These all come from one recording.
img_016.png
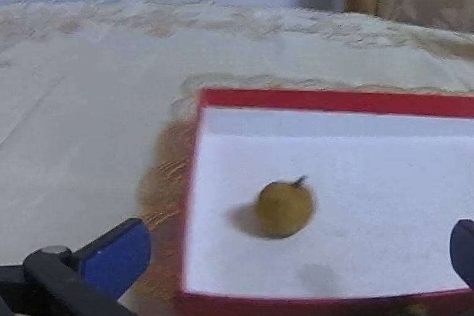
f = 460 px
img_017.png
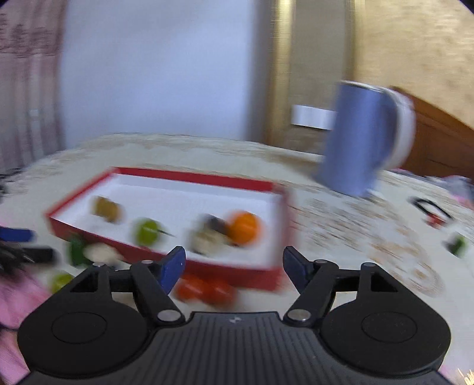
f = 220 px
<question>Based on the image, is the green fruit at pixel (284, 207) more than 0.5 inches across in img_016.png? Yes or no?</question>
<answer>yes</answer>
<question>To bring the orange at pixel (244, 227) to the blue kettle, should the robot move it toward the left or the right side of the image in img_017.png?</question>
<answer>right</answer>
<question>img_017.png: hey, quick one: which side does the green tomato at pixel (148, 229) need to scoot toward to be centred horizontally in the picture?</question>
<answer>right</answer>
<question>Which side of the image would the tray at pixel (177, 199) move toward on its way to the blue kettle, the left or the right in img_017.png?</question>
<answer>right</answer>
